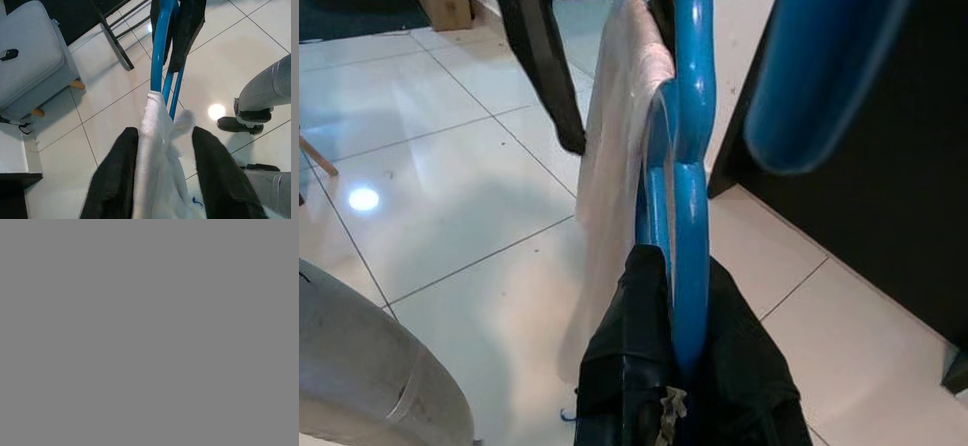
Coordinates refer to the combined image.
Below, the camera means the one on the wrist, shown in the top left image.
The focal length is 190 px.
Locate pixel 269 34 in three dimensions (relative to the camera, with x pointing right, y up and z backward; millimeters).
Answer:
(634, 379, -929)

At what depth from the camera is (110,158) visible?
7.3cm

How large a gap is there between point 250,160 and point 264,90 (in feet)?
1.710

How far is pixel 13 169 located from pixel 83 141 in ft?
1.151

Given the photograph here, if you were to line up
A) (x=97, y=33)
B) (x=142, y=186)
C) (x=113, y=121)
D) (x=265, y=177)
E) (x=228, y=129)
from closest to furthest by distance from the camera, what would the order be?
(x=142, y=186)
(x=265, y=177)
(x=228, y=129)
(x=113, y=121)
(x=97, y=33)

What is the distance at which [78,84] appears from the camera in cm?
110.3

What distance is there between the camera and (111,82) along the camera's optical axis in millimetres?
1113

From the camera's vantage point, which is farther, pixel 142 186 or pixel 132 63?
pixel 132 63

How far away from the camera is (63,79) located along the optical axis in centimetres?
96.6

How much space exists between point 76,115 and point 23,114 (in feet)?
0.905

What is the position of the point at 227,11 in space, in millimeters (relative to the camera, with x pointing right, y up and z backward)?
(469, 560, -1044)

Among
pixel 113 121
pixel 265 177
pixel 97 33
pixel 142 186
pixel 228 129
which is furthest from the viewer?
pixel 97 33

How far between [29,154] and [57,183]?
231mm

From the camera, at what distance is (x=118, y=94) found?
1.073 metres

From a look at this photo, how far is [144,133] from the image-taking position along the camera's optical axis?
0.271 ft

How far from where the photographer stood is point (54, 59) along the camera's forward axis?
85.2cm

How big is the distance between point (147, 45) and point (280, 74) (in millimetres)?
902

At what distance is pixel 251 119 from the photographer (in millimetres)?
516

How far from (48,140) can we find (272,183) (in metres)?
1.136

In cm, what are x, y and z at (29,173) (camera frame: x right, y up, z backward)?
(-60.9, -33.6, -98.1)

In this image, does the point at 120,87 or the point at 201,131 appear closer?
the point at 201,131

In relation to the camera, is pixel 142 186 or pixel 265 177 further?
pixel 265 177

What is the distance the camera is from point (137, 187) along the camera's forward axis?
0.074 meters
